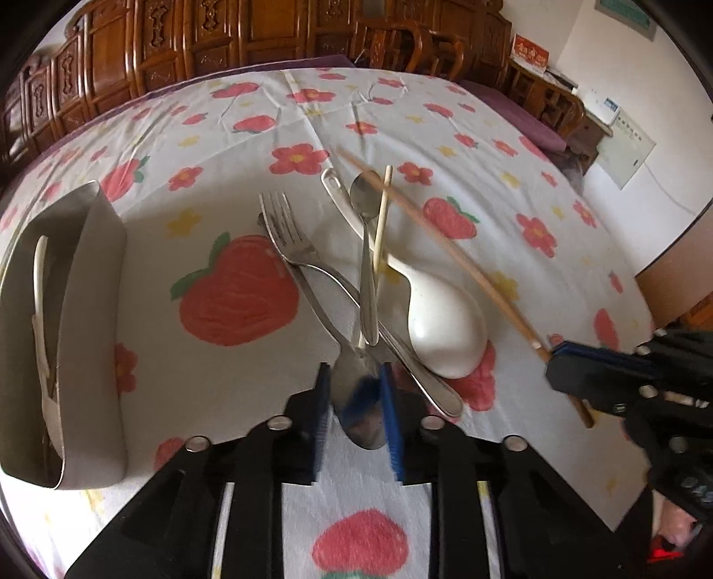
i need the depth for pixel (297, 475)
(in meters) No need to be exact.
Approx. 0.07 m
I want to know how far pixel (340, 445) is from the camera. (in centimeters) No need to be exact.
Approx. 12 cm
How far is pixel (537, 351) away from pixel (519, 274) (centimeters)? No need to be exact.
Approx. 7 cm
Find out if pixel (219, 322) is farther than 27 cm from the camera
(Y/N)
N
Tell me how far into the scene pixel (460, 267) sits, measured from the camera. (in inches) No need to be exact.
Approx. 7 in
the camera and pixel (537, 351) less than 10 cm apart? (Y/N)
N
